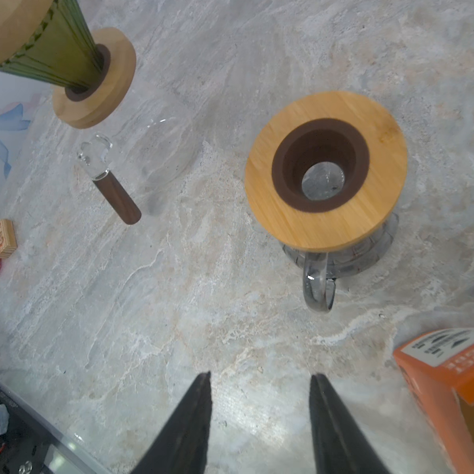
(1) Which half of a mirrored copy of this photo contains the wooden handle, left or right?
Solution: Right
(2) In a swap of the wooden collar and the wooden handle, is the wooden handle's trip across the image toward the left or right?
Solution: Right
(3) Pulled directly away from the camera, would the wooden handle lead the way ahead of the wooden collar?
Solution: Yes
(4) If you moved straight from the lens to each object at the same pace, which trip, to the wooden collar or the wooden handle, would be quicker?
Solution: The wooden collar
